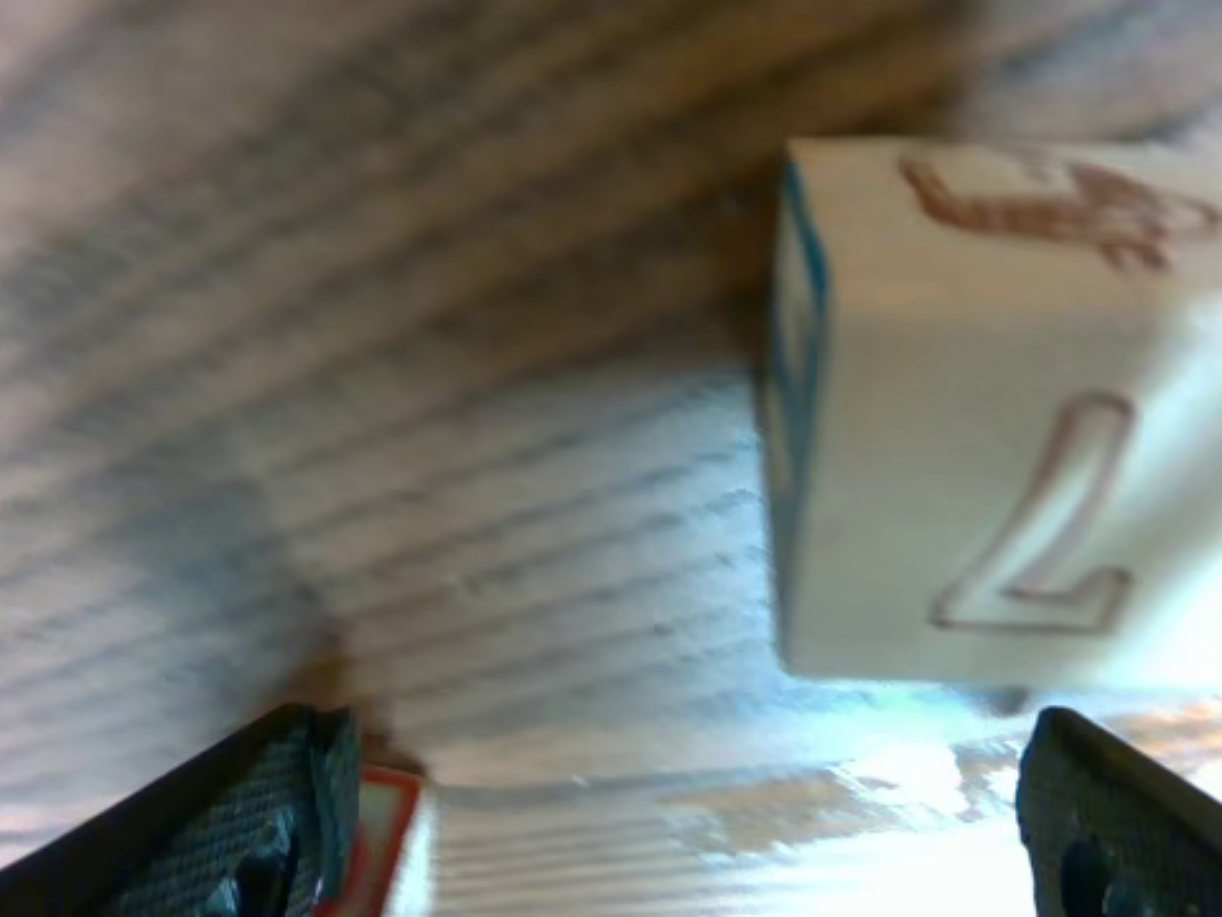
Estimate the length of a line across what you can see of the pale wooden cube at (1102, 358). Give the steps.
Real span ≈ 3.9 cm
Edges: (1092, 684), (1109, 147)
Span in the image = √((1109 - 1092)² + (684 - 147)²) = 537 px
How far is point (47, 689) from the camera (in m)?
0.109
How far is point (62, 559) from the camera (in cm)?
9.6
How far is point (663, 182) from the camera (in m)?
0.067
